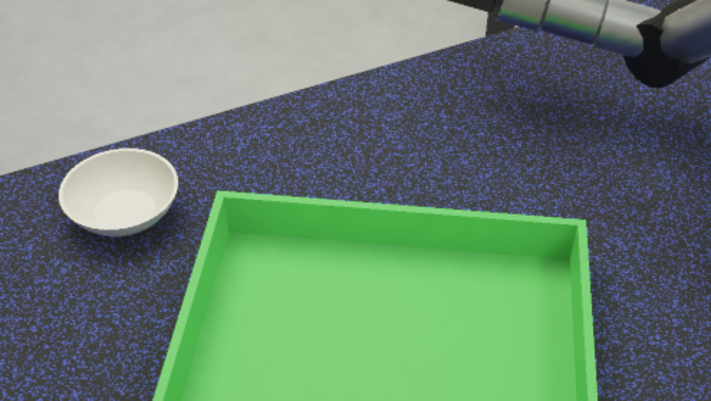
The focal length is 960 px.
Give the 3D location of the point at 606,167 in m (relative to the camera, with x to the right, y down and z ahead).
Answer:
(0.244, -0.032, 0.926)

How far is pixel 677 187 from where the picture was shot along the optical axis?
90.6 centimetres

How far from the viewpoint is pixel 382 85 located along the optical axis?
1017 millimetres

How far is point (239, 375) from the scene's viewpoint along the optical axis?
0.754 metres

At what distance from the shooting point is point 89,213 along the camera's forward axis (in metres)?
0.877

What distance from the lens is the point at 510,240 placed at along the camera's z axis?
2.723 ft

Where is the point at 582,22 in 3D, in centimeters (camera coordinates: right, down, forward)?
(21.3, -16.7, 90.2)

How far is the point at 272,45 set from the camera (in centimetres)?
229.9

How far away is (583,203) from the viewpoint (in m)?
0.892

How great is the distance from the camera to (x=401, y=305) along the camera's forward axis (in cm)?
80.3
